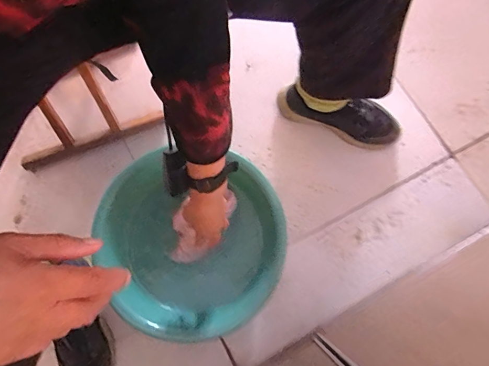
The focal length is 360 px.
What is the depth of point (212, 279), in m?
0.645
